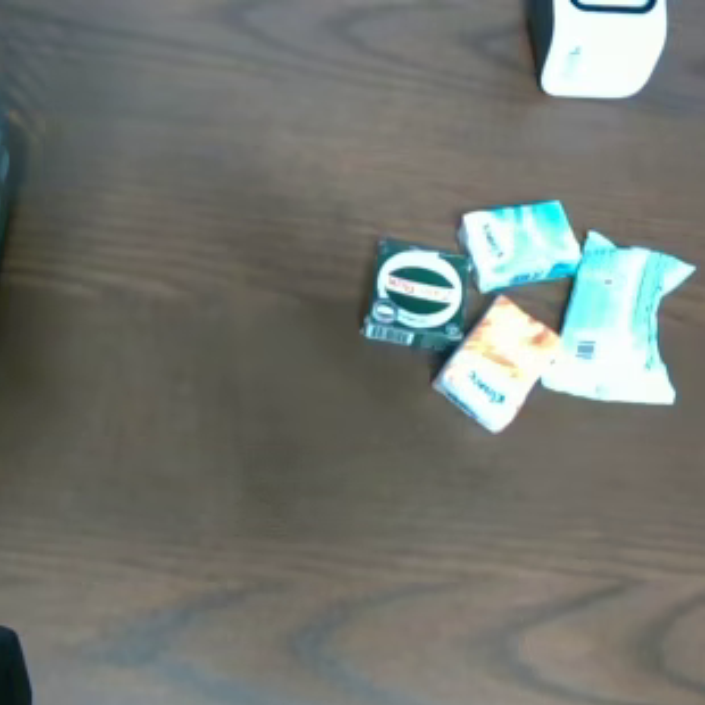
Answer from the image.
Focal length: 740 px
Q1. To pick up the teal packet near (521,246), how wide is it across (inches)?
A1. 2.1 in

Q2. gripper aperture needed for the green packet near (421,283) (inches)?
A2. 2.3 in

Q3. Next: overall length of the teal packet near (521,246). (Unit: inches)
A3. 2.9 in

